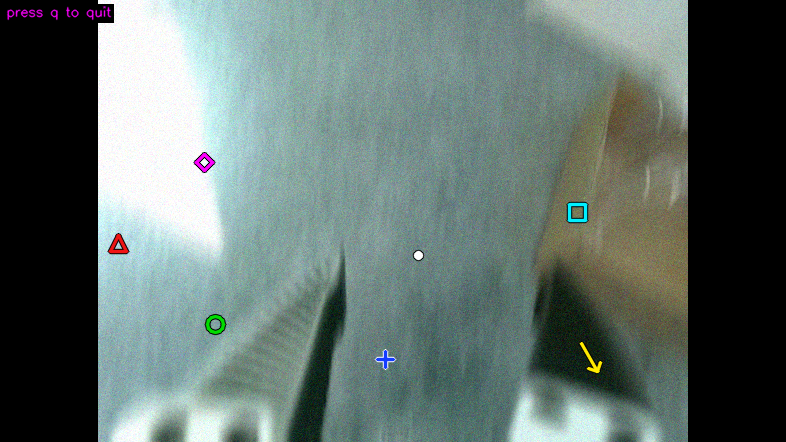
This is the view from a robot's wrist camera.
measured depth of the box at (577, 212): 244 millimetres
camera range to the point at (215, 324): 211 millimetres
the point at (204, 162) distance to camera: 240 millimetres
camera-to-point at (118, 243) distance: 215 millimetres
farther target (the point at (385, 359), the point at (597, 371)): The point at (385, 359)
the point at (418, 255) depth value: 247 millimetres
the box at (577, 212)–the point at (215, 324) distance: 209 millimetres
